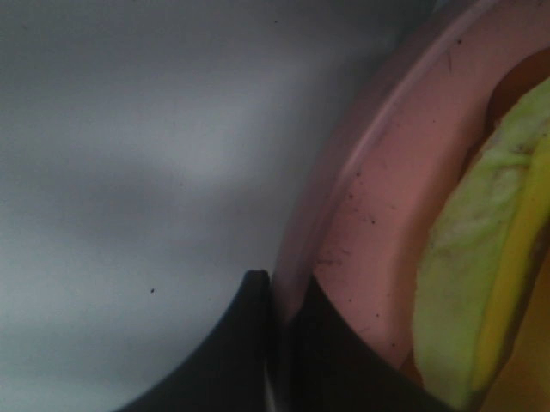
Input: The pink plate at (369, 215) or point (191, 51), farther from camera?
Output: point (191, 51)
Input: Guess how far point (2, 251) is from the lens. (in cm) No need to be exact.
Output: roughly 17 cm
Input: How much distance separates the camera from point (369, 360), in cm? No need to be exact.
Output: roughly 7 cm
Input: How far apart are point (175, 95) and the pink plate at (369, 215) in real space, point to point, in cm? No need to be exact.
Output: roughly 11 cm
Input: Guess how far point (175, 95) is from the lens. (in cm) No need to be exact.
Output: roughly 19 cm
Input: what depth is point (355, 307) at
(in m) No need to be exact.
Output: roughly 0.12 m
